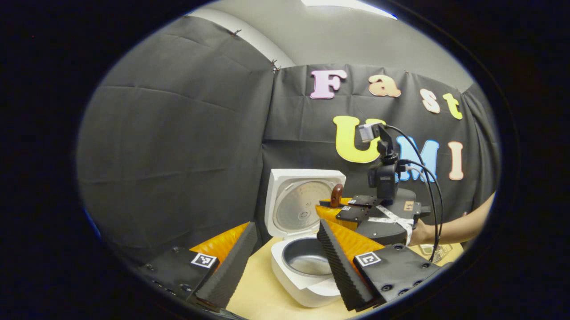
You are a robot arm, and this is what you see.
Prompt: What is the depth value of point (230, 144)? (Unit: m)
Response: Estimated at 0.80 metres.

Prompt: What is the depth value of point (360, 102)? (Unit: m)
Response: Estimated at 0.82 metres.

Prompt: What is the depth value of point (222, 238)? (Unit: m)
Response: Estimated at 0.10 metres.

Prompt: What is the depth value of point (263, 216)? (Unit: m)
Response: Estimated at 1.02 metres.

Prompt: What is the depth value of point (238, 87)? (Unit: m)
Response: Estimated at 0.78 metres.

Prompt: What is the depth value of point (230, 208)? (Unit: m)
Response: Estimated at 0.81 metres.

